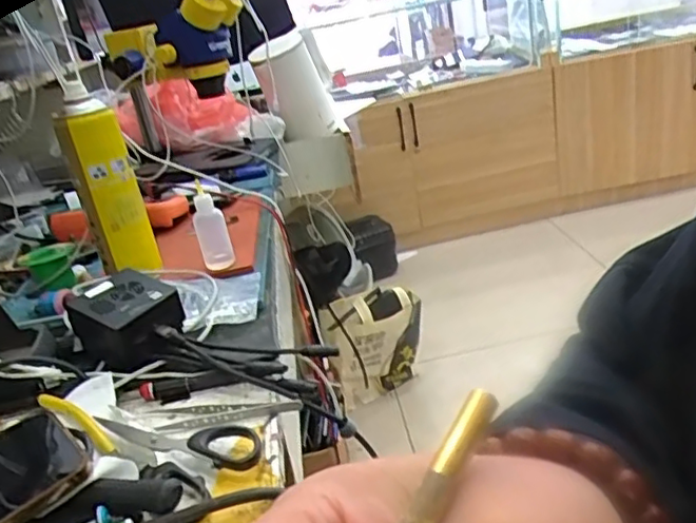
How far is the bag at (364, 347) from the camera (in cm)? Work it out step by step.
Opposite edges: (361, 293), (395, 391)
Real size ≈ 27.5 cm
Size in pixels = √((395 - 361)² + (391 - 293)²) = 104 px
Focal length ≈ 660 px
Depth = focal length · real size / size in pixels = 660 · 27.5 / 104 = 174.5 cm
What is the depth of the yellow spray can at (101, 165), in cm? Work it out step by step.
Opposite edges: (71, 80), (134, 269)
Real size ≈ 22.3 cm
Size in pixels = √((134 - 71)² + (269 - 80)²) = 199 px
Depth = focal length · real size / size in pixels = 660 · 22.3 / 199 = 74.0 cm
